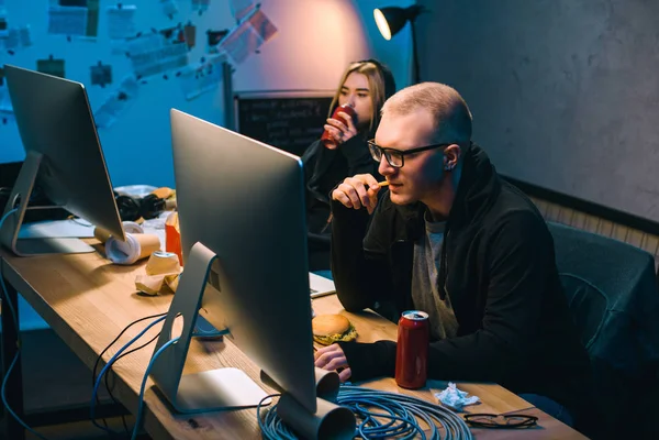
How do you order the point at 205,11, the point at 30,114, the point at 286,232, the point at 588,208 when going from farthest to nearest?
the point at 205,11
the point at 588,208
the point at 30,114
the point at 286,232

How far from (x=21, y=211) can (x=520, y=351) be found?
1.46 meters

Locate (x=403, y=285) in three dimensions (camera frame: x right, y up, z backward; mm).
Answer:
(189, -166, -1988)

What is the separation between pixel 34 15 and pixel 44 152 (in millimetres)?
1453

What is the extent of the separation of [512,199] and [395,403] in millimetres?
576

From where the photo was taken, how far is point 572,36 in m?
3.20

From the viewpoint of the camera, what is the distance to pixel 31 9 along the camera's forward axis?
3.41 meters

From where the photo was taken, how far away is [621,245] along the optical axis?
1908mm

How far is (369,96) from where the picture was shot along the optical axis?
3.19m

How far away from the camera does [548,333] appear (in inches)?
68.7

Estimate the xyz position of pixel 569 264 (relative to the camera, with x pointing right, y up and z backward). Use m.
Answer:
(0.61, -0.11, -2.00)

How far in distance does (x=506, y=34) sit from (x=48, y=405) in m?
2.50

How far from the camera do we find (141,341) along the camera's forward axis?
168 centimetres

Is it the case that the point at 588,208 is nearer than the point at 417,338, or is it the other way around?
the point at 417,338

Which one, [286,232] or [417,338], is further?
[417,338]

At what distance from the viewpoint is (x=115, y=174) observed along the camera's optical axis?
3.73 meters

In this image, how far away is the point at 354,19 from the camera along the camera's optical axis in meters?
4.19

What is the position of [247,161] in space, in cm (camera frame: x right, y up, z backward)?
(-13, 9, -121)

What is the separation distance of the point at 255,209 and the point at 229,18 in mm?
2842

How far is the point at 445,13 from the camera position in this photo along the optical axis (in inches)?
159

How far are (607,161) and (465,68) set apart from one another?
1.09 meters

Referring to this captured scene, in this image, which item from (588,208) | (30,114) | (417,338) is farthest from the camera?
(588,208)

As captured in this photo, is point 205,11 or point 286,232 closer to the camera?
point 286,232
